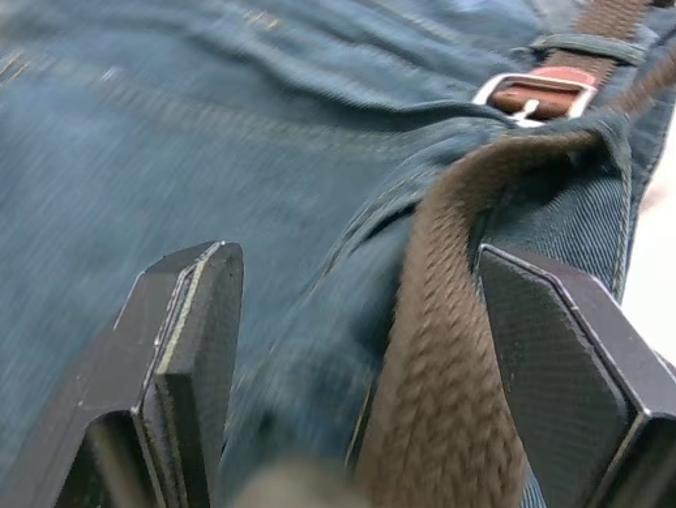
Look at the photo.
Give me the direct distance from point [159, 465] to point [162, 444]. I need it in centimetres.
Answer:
0.3 cm
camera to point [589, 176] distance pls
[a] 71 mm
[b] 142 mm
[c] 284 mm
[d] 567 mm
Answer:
[b] 142 mm
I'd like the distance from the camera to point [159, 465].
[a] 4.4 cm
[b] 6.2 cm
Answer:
[b] 6.2 cm
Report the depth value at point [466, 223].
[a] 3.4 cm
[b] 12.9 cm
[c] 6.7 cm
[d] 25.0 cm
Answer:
[b] 12.9 cm
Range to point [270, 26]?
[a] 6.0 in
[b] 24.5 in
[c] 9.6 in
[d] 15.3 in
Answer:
[c] 9.6 in
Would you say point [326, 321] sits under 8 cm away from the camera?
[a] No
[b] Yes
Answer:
[a] No
